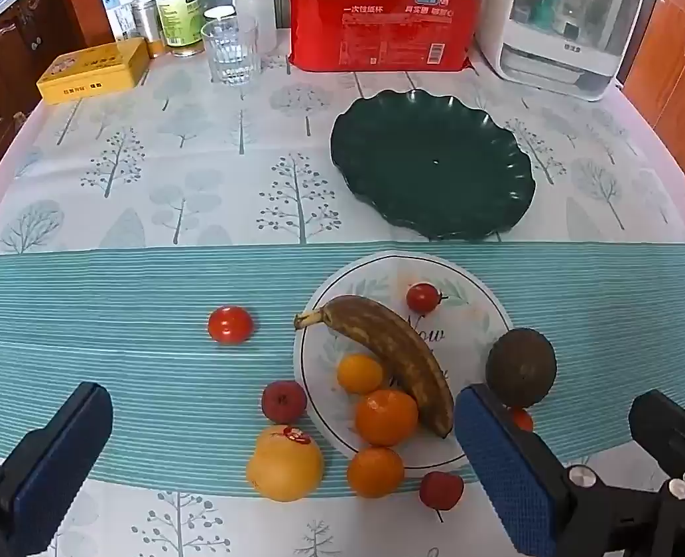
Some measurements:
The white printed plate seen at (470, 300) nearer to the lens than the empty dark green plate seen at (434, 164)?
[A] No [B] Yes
B
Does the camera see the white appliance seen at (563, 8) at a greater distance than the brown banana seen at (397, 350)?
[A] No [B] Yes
B
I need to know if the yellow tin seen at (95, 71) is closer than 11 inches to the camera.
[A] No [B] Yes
A
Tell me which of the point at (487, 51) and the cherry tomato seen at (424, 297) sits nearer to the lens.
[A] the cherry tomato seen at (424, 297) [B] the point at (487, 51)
A
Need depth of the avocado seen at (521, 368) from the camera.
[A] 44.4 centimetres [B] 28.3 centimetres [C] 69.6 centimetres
B
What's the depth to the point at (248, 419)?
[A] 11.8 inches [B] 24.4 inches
A
